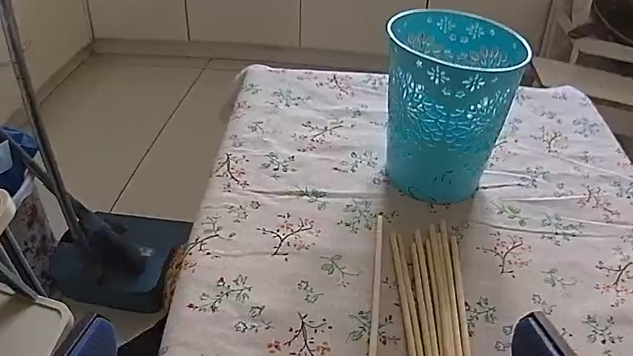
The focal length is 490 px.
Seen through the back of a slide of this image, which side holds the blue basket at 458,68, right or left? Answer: left
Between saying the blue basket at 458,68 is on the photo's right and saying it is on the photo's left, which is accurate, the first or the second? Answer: the first
